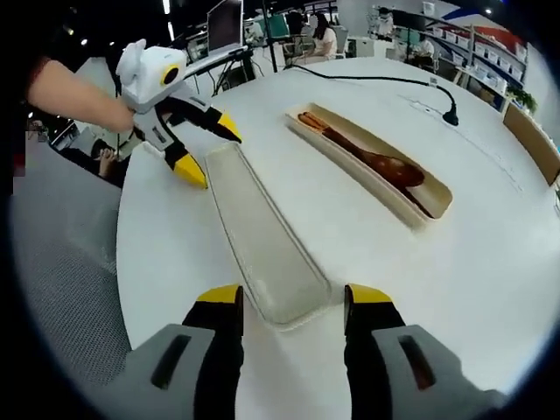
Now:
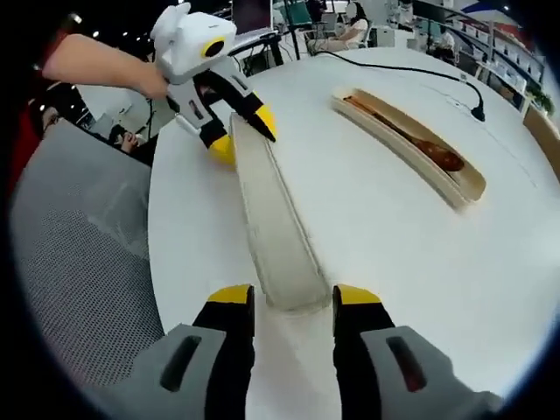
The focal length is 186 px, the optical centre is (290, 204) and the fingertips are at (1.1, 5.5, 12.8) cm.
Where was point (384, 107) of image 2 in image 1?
[337, 121]
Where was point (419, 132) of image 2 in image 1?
[373, 145]
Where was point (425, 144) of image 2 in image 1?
[379, 158]
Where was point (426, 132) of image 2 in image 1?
[381, 144]
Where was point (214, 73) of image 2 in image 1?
[174, 97]
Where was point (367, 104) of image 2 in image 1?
[322, 119]
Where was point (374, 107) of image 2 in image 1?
[328, 121]
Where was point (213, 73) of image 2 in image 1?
[173, 98]
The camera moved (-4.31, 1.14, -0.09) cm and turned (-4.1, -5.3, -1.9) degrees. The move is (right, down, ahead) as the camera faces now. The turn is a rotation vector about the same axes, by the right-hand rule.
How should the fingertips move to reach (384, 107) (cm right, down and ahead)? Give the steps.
Match in image 1: (337, 121)
Lens distortion: too large to triangulate
Depth ≈ 20.5 cm
Right of the camera ≈ 13.0 cm
Down from the camera ≈ -13.3 cm
From the fingertips = (right, down, depth) − fingertips = (13.0, -13.3, 20.5) − (1.1, 5.5, 12.8) = (11.9, -18.8, 7.7) cm
Would closing now pinch that exact spot? no
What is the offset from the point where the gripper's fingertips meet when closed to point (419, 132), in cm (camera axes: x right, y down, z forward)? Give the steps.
Match in image 1: (373, 145)
Lens distortion: too large to triangulate
Depth ≈ 17.2 cm
Right of the camera ≈ 15.7 cm
Down from the camera ≈ -8.7 cm
From the fingertips = (right, down, depth) − fingertips = (15.7, -8.7, 17.2) − (1.1, 5.5, 12.8) = (14.6, -14.2, 4.4) cm
Would closing now pinch that exact spot? no
